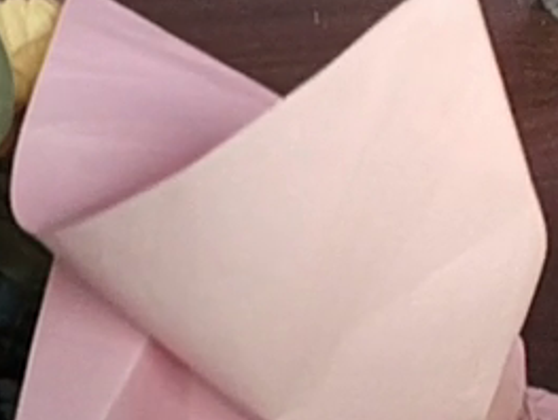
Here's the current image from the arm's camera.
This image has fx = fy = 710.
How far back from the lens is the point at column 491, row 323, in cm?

roughly 17.7 centimetres

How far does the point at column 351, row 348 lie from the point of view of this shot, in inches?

roughly 6.4 inches

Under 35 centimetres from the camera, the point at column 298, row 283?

yes

